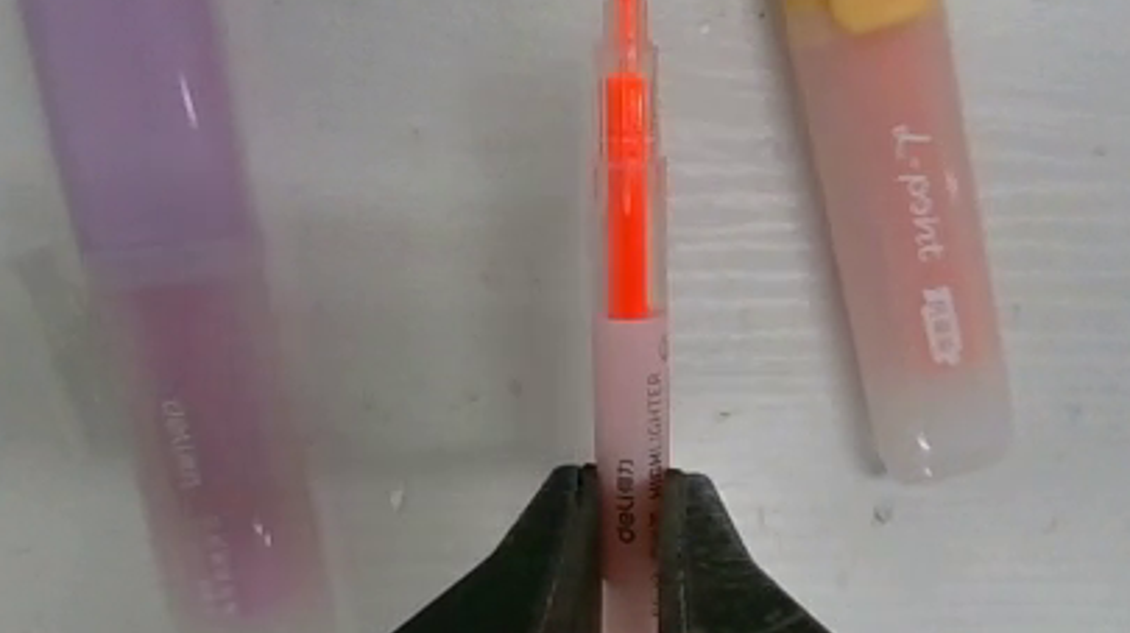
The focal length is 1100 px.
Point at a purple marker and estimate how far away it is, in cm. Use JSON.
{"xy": [121, 23], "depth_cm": 14.4}
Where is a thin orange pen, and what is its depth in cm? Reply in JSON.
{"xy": [629, 160], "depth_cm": 13.1}
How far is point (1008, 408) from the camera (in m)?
0.180
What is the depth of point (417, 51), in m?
0.162
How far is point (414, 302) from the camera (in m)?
0.172
